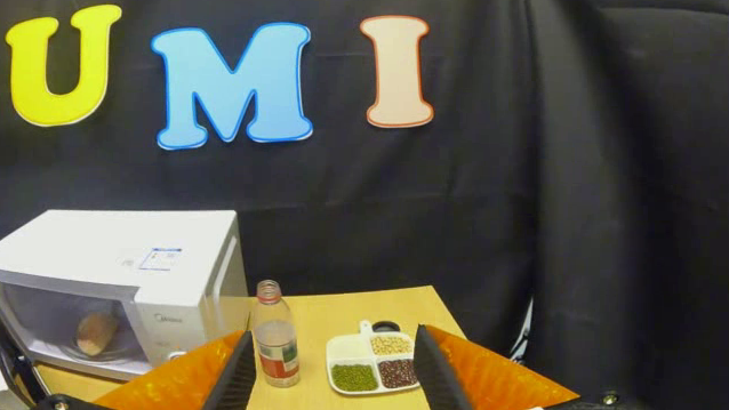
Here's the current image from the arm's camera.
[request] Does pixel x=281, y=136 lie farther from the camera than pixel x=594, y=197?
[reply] Yes.
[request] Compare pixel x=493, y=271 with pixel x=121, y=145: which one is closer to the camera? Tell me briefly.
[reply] Pixel x=121, y=145 is in front.
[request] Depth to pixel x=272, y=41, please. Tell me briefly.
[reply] Maybe 0.721 m.
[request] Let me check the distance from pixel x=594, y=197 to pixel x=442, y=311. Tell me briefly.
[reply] About 0.432 m.
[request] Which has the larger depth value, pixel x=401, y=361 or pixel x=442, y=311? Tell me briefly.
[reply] Pixel x=442, y=311 is further.
